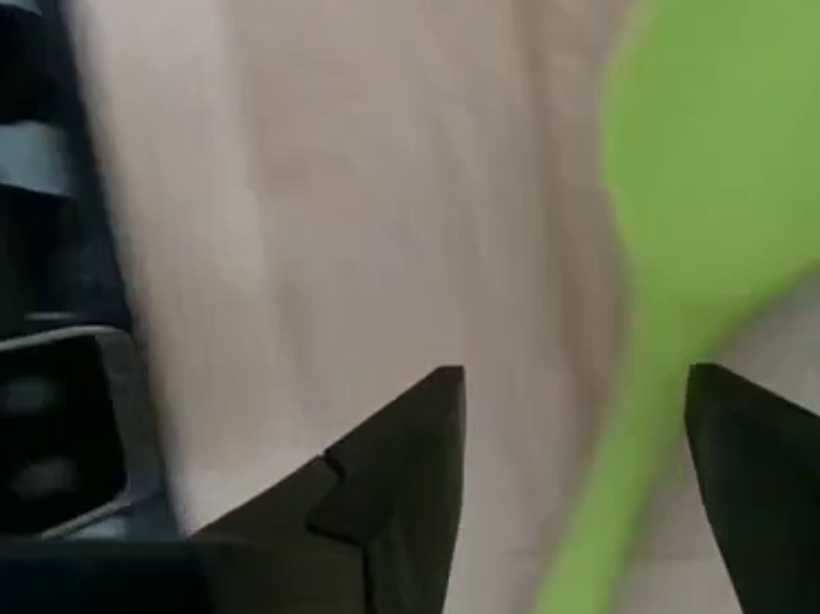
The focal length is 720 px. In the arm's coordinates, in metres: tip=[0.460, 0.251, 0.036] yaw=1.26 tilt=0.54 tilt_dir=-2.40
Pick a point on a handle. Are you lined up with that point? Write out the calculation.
Handle: pixel (650, 369)
Spot straight below the gripper: (633, 356)
Error right in the picture ≈ 0.004 m
Error up in the picture ≈ -0.002 m
Picture right, in the arm's axes = (cos(yaw), sin(yaw)) = (cos(1.26), sin(1.26)) = (0.306, 0.952)
Picture up, in the arm's axes = (-sin(yaw), cos(yaw)) = (-0.952, 0.306)
Move = error right * picture right + error up * picture up = 0.004 * (0.306, 0.952) + (-0.002) * (-0.952, 0.306) = (0.003, 0.003) m
Goal = tip + move = (0.460, 0.251) + (0.003, 0.003) = (0.463, 0.254) m
Distance to move = sqrt(0.003^2 + 0.003^2) = 0.004 m
Lined up (within 0.02 m)? 0.004 < 0.02, so yes
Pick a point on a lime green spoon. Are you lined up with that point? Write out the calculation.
Lime green spoon: pixel (774, 65)
Spot straight below the gripper: (633, 356)
Error right in the picture ≈ 0.025 m
Error up in the picture ≈ 0.051 m
Picture right, in the arm's axes = (cos(yaw), sin(yaw)) = (cos(1.26), sin(1.26)) = (0.306, 0.952)
Picture up, in the arm's axes = (-sin(yaw), cos(yaw)) = (-0.952, 0.306)
Move = error right * picture right + error up * picture up = 0.025 * (0.306, 0.952) + 0.051 * (-0.952, 0.306) = (-0.041, 0.039) m
Goal = tip + move = (0.460, 0.251) + (-0.041, 0.039) = (0.419, 0.290) m
Distance to move = sqrt((-0.041)^2 + 0.039^2) = 0.057 m
Lined up (within 0.02 m)? 0.057 >= 0.02, so no
